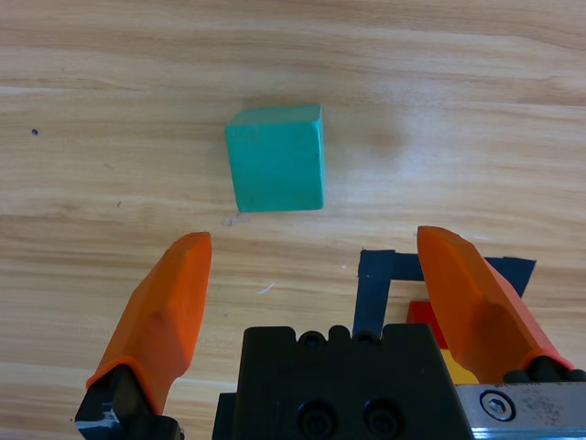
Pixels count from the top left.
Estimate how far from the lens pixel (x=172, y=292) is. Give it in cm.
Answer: I'd estimate 10.2 cm.
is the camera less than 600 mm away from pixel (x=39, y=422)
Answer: Yes.
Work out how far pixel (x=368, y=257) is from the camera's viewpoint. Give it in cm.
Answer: Looks like 21.9 cm.
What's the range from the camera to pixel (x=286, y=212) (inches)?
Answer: Around 8.3 in.
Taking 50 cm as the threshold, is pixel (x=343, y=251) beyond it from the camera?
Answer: No.
